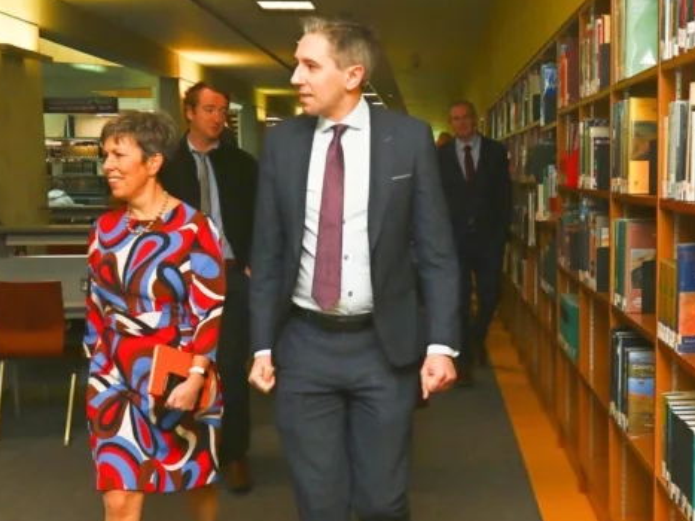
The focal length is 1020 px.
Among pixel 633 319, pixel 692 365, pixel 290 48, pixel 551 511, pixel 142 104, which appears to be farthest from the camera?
pixel 142 104

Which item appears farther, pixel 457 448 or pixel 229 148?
pixel 457 448

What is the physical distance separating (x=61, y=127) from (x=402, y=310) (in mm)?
16914

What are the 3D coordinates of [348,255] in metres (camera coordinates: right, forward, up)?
(0.00, 2.52, 0.01)

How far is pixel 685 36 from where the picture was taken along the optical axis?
257cm

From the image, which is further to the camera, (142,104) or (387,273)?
(142,104)

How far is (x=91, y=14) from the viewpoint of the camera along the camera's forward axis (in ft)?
39.7

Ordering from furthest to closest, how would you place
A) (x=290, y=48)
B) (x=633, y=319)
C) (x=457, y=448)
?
(x=290, y=48) > (x=457, y=448) > (x=633, y=319)

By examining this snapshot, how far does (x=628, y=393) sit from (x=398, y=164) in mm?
1277

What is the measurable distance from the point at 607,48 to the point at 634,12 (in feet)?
1.71

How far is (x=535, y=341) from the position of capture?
648cm

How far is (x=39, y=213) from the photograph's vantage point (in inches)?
410

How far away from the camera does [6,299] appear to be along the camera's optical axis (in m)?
5.16

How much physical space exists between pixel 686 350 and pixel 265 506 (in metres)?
2.04

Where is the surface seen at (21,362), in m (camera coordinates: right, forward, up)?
(-1.88, 5.93, -0.59)

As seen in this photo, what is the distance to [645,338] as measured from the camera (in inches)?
131

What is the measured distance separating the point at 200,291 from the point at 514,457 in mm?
2499

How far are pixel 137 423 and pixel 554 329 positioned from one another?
3.06m

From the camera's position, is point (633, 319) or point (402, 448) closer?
point (402, 448)

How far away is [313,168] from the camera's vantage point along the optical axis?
2.56m

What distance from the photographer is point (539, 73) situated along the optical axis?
601 cm

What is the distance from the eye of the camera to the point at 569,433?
4807 millimetres

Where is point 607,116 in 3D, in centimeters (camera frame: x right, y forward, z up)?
(108, 421, 60)
